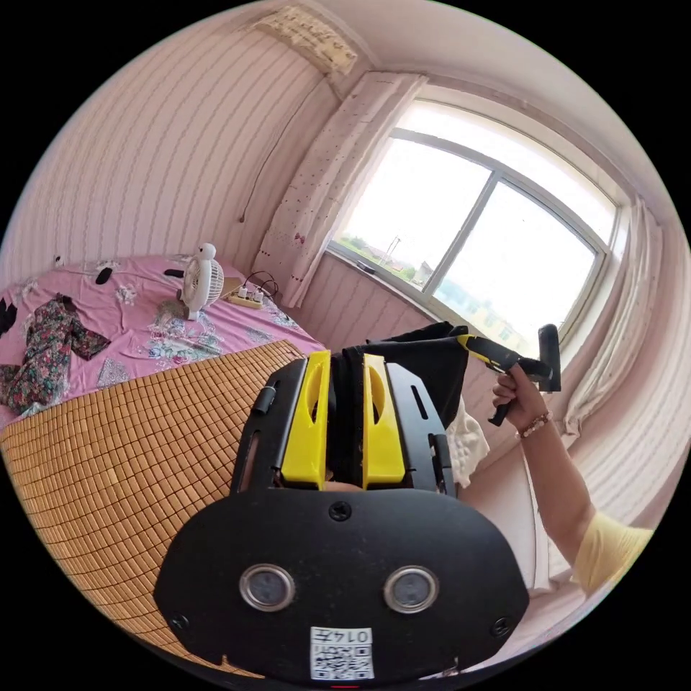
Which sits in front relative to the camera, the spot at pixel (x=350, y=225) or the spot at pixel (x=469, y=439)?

the spot at pixel (x=469, y=439)

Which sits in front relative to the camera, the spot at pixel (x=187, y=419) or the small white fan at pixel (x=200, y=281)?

the spot at pixel (x=187, y=419)

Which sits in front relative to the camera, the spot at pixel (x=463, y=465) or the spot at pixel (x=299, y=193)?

the spot at pixel (x=463, y=465)

